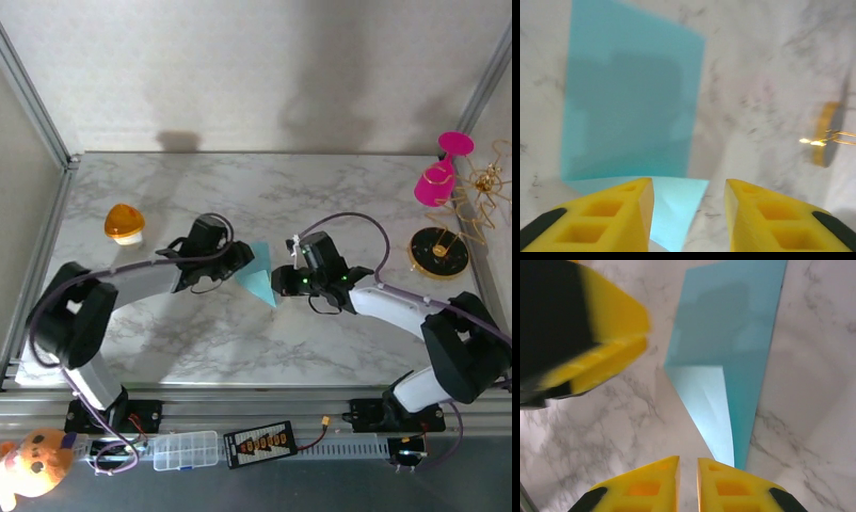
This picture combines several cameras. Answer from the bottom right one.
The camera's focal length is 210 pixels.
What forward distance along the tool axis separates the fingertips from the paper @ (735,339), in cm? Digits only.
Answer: 10.4
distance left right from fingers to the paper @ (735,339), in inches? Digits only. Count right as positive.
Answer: 1.5
